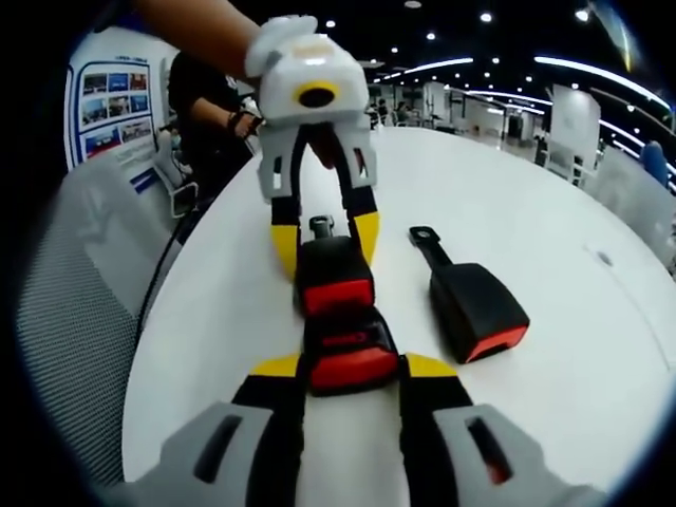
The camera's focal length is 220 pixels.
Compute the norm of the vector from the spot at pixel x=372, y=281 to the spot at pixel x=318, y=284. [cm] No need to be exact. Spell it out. Three centimetres
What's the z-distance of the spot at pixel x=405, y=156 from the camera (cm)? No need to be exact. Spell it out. Fifty-five centimetres
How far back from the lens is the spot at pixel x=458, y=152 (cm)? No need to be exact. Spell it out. Sixty-four centimetres
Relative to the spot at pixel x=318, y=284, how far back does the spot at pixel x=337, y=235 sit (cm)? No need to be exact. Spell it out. Ten centimetres
